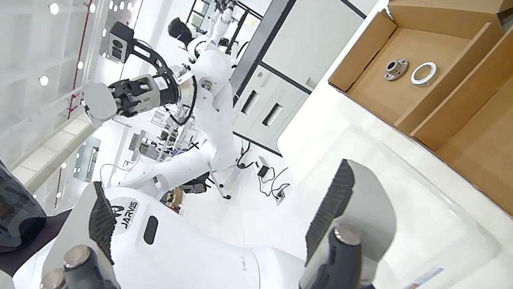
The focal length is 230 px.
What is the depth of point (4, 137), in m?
3.62
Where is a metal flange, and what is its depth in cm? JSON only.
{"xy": [395, 68], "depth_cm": 52.0}
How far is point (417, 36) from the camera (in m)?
0.51
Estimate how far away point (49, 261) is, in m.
0.08
